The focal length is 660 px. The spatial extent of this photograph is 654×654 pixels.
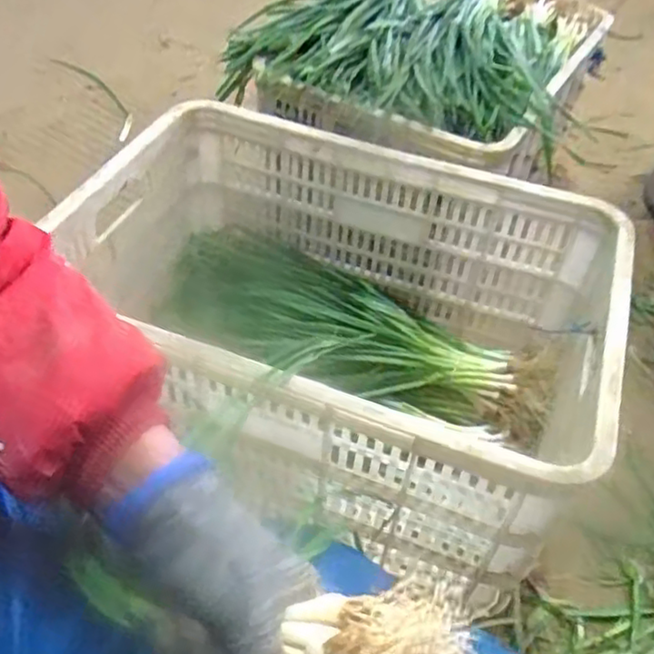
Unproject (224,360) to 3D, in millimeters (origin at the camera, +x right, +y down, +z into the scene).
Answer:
(-95, 31, 617)

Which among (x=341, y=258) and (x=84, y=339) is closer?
(x=84, y=339)

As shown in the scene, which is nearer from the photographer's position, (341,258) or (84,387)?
(84,387)

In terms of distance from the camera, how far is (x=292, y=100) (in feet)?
3.327

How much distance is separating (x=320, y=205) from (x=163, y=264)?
0.895 feet

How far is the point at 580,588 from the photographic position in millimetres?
827

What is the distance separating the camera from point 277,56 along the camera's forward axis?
40.03 inches

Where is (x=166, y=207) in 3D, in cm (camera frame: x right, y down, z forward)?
(-25.2, -18.8, 104.1)

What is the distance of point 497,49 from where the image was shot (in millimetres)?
1050

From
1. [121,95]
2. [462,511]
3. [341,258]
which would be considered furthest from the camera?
[121,95]

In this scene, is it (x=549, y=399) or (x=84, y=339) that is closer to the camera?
(x=84, y=339)

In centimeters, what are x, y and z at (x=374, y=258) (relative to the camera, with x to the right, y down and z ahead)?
(7.4, -10.6, 102.1)

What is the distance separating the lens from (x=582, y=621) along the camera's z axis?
798 millimetres

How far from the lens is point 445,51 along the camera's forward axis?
104.0 centimetres

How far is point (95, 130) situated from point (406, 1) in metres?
0.774

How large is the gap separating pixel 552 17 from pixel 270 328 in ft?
2.884

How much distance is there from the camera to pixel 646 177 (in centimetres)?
158.0

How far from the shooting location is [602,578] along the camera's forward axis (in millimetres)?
838

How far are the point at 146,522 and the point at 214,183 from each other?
0.776m

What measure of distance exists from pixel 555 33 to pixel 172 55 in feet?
3.370

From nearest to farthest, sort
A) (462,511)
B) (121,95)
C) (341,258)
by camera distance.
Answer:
1. (462,511)
2. (341,258)
3. (121,95)

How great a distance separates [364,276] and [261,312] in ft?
0.604

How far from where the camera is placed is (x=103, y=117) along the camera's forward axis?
5.160ft
